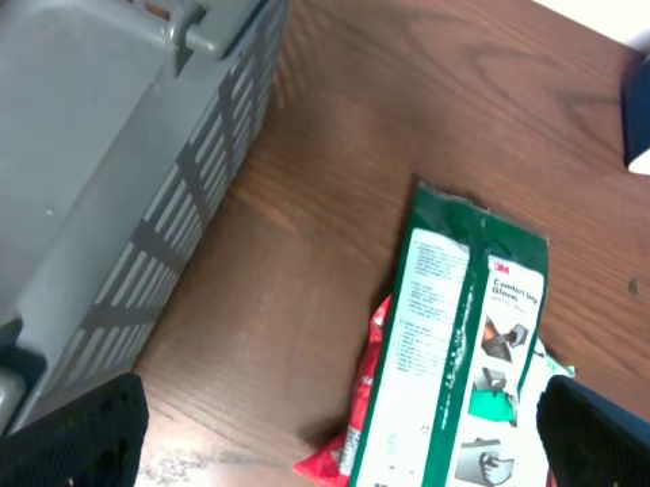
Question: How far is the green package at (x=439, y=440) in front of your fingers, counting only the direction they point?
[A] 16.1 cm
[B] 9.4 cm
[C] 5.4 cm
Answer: [A] 16.1 cm

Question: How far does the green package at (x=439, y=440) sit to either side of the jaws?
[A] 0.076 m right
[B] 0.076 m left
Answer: [A] 0.076 m right

